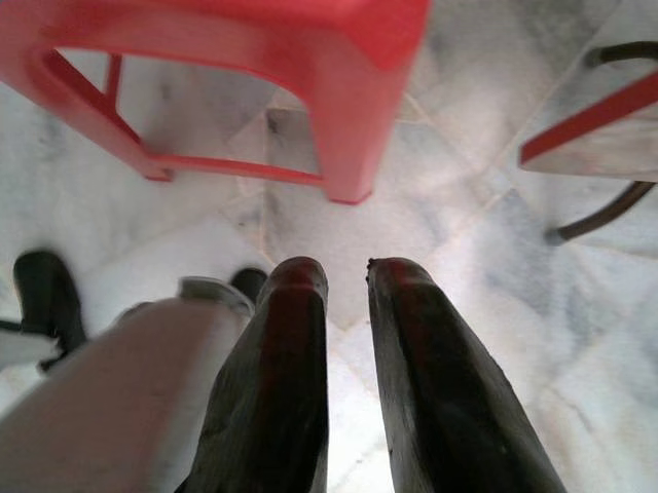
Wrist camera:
- How far does the spot at pixel column 257, row 112 sit from the spot at pixel column 469, row 300? [inches] Reply in plain English.
- The segment joining the spot at pixel column 469, row 300 and the spot at pixel column 257, row 112 has a length of 16.6 inches.
- Does the spot at pixel column 636, row 478 lie beyond 60 inches of the camera? Reply YES or NO.
- NO
- Judging from the image, how far is the spot at pixel column 577, row 209 from the spot at pixel column 615, row 388? [inches] Reply in plain English.
- A straight line from the spot at pixel column 577, row 209 to the spot at pixel column 615, row 388 would be 11.4 inches long.
- Quick check: how far is the spot at pixel column 228, row 260 from the spot at pixel column 636, row 478? [inches] Reply in plain English.
- Going straight from the spot at pixel column 228, row 260 to the spot at pixel column 636, row 478 covers 28.4 inches.
- I want to know how far the spot at pixel column 257, row 112 is from the camera. [inches] Reply in plain English.
- The estimated depth of the spot at pixel column 257, row 112 from the camera is 23.5 inches.
- How far from the camera would you say the spot at pixel column 577, row 209 is? [inches] Reply in plain English.
- The distance from the camera to the spot at pixel column 577, row 209 is 24.6 inches.
